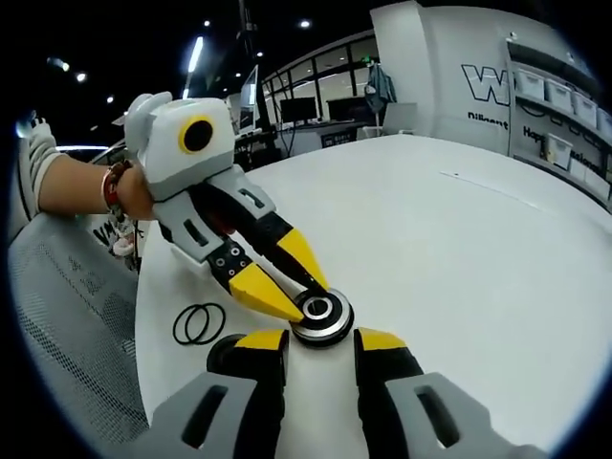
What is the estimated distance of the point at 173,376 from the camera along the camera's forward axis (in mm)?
97

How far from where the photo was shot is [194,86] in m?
3.138

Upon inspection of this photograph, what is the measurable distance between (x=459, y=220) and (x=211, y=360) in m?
0.292

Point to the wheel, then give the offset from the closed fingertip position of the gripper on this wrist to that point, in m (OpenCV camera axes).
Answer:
[323, 316], offset (0.001, -0.011, -0.005)

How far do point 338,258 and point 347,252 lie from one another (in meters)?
0.012

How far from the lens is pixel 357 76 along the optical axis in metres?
2.750

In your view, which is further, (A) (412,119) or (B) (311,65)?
(B) (311,65)

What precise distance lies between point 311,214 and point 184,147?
0.648 feet

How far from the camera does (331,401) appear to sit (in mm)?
87

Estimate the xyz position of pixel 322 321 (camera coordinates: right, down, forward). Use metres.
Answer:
(0.004, 0.054, 0.118)

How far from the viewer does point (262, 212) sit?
0.144 metres

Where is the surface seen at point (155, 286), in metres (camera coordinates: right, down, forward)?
(-0.198, 0.063, 0.187)

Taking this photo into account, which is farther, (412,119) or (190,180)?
(412,119)

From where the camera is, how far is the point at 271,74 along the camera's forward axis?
377.4cm

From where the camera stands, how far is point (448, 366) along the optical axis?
0.086m

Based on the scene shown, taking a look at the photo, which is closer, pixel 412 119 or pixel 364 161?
pixel 364 161

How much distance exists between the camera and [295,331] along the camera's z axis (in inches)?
4.65

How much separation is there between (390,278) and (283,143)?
2.447 metres
